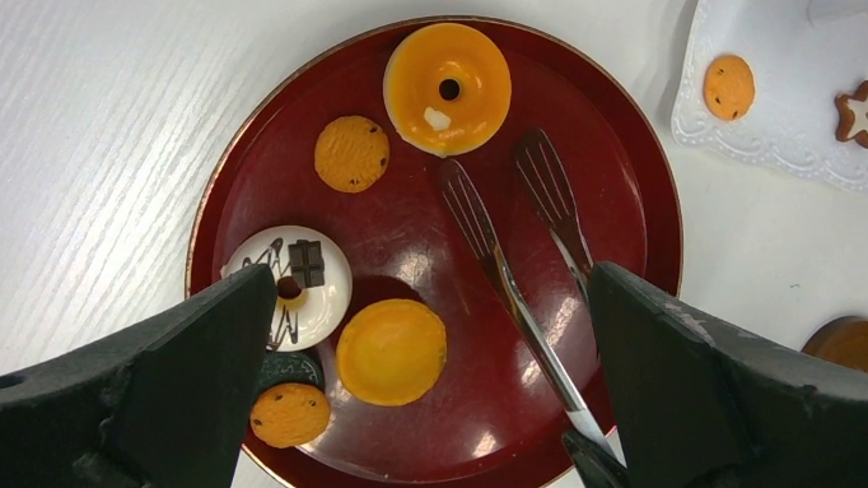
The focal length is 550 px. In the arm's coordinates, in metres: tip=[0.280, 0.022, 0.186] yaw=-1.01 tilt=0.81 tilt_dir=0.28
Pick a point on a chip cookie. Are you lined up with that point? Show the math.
Chip cookie: at (351, 153)
Spot straight below the gripper: (350, 204)
Gap right in the picture ~ 0.001 m
Gap up in the picture ~ 0.029 m
Picture right, in the arm's axes = (cos(yaw), sin(yaw)) = (cos(-1.01), sin(-1.01)) = (0.532, -0.847)
Picture up, in the arm's axes = (-sin(yaw), cos(yaw)) = (0.847, 0.532)
Move = gap right * picture right + gap up * picture up = 0.001 * (0.532, -0.847) + 0.029 * (0.847, 0.532) = (0.025, 0.015) m
Target = tip + move = (0.280, 0.022) + (0.025, 0.015) = (0.305, 0.037) m
Length of the move = sqrt(0.025**2 + 0.015**2) = 0.029 m
Lined up (within 0.02 m)? 0.029 >= 0.02, so no
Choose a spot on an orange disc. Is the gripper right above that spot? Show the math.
Orange disc: at (391, 351)
Spot straight below the gripper: (350, 204)
Gap right in the picture ~ 0.017 m
Gap up in the picture ~ -0.079 m
Picture right, in the arm's axes = (cos(yaw), sin(yaw)) = (cos(-1.01), sin(-1.01)) = (0.532, -0.847)
Picture up, in the arm's axes = (-sin(yaw), cos(yaw)) = (0.847, 0.532)
Move = gap right * picture right + gap up * picture up = 0.017 * (0.532, -0.847) + (-0.079) * (0.847, 0.532) = (-0.058, -0.056) m
Target = tip + move = (0.280, 0.022) + (-0.058, -0.056) = (0.222, -0.034) m
Length of the move = sqrt((-0.058)**2 + (-0.056)**2) = 0.081 m
Lined up (within 0.02 m)? 0.081 >= 0.02, so no
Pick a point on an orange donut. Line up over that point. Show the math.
Orange donut: at (447, 88)
Spot straight below the gripper: (350, 204)
Gap right in the picture ~ 0.049 m
Gap up in the picture ~ 0.063 m
Picture right, in the arm's axes = (cos(yaw), sin(yaw)) = (cos(-1.01), sin(-1.01)) = (0.532, -0.847)
Picture up, in the arm's axes = (-sin(yaw), cos(yaw)) = (0.847, 0.532)
Move = gap right * picture right + gap up * picture up = 0.049 * (0.532, -0.847) + 0.063 * (0.847, 0.532) = (0.079, -0.008) m
Target = tip + move = (0.280, 0.022) + (0.079, -0.008) = (0.359, 0.014) m
Length of the move = sqrt(0.079**2 + (-0.008)**2) = 0.079 m
Lined up before moving (within 0.02 m)? 0.079 >= 0.02, so no
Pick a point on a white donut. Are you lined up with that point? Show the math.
White donut: at (297, 279)
Spot straight below the gripper: (350, 204)
Gap right in the picture ~ -0.032 m
Gap up in the picture ~ -0.033 m
Picture right, in the arm's axes = (cos(yaw), sin(yaw)) = (cos(-1.01), sin(-1.01)) = (0.532, -0.847)
Picture up, in the arm's axes = (-sin(yaw), cos(yaw)) = (0.847, 0.532)
Move = gap right * picture right + gap up * picture up = -0.032 * (0.532, -0.847) + (-0.033) * (0.847, 0.532) = (-0.045, 0.010) m
Target = tip + move = (0.280, 0.022) + (-0.045, 0.010) = (0.235, 0.032) m
Length of the move = sqrt((-0.045)**2 + 0.010**2) = 0.046 m
Lined up (within 0.02 m)? 0.046 >= 0.02, so no
